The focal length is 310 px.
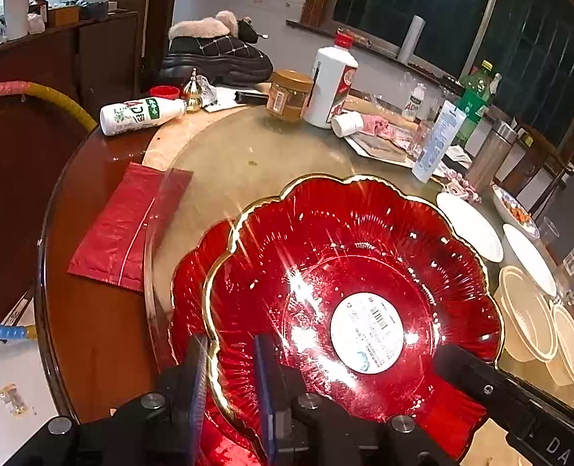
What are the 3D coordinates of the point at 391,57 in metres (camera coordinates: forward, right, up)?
(1.415, 0.602, 0.948)

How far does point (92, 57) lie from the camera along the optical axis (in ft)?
3.164

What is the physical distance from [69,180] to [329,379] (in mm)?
384

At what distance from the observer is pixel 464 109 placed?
0.725 m

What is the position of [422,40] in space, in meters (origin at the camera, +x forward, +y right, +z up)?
(1.396, 0.830, 1.106)

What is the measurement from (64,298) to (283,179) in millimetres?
323

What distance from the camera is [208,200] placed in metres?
0.360

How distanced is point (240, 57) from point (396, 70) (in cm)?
124.3

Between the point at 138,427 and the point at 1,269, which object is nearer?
the point at 138,427

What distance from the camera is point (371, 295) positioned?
6.45 inches

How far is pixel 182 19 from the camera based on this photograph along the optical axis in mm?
1512

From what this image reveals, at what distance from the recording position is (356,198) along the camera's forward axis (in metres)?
0.175

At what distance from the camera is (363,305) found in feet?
0.524

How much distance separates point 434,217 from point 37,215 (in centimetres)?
127.7

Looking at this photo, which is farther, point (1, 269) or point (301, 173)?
point (1, 269)

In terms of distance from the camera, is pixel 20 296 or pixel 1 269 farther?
pixel 20 296

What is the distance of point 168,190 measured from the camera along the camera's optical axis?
329 millimetres
